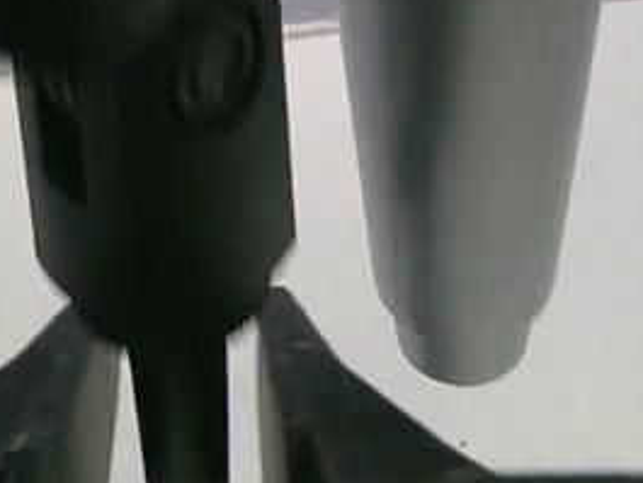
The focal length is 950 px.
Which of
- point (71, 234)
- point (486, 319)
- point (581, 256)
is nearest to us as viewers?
point (71, 234)

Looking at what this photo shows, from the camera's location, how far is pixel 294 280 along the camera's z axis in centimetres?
42.2

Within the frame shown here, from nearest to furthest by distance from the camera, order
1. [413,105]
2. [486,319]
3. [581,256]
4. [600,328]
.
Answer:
[413,105] → [486,319] → [600,328] → [581,256]

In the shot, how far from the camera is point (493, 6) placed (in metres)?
0.107

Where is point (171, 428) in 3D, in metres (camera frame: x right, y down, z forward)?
(-0.017, 0.021, 0.109)

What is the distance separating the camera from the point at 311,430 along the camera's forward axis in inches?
3.54

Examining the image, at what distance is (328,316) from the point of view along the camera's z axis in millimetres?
409

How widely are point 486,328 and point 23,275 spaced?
289 mm

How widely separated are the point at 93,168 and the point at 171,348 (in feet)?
0.078

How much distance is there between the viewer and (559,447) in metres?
0.375

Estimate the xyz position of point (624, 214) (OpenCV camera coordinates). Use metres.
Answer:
(0.145, -0.013, 0.472)

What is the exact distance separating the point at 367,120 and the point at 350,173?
0.341 metres

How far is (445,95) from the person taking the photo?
0.393ft

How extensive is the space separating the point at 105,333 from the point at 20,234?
34.7 centimetres

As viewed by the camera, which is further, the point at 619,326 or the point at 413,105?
the point at 619,326

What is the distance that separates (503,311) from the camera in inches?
6.50

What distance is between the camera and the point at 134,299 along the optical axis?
0.093 metres

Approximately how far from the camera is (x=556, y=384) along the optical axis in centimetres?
39.7

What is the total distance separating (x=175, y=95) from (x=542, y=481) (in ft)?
0.171

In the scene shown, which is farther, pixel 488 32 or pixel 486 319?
pixel 486 319

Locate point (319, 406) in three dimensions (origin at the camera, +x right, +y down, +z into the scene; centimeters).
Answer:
(0.0, 1.6, 9.6)

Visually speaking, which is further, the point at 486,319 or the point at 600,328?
the point at 600,328

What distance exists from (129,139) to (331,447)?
0.032 m
